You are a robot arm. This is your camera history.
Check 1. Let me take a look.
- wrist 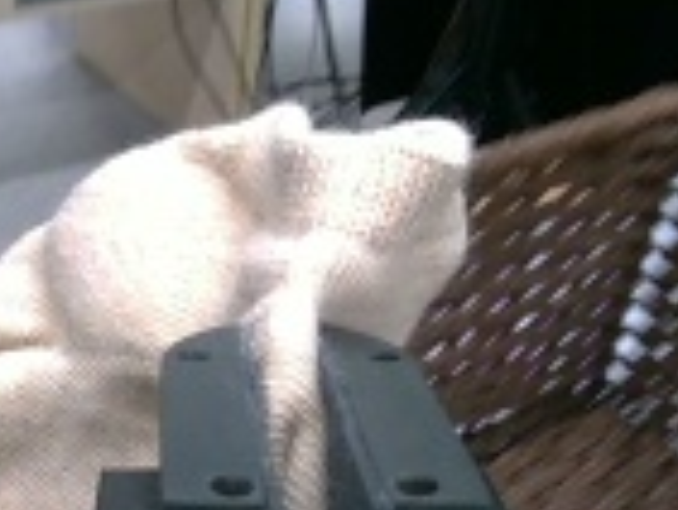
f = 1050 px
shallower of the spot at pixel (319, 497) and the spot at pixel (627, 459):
The spot at pixel (319, 497)
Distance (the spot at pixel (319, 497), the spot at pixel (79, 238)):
5.8cm
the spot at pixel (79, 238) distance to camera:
13.5cm
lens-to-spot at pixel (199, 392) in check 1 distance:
9.4cm
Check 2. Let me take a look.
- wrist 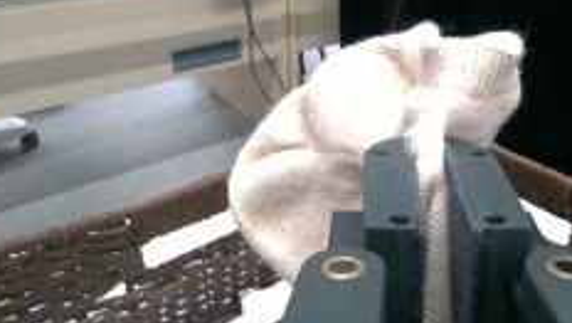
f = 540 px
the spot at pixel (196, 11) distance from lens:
157.2cm
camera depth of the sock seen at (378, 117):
12.7cm
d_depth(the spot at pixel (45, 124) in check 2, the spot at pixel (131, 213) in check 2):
174.7cm
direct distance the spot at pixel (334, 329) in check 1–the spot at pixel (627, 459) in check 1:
28.2cm
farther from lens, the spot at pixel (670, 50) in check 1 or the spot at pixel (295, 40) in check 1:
The spot at pixel (295, 40) in check 1
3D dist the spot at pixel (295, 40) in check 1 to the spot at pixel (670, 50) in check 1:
65.2cm
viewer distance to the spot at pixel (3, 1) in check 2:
133.0cm
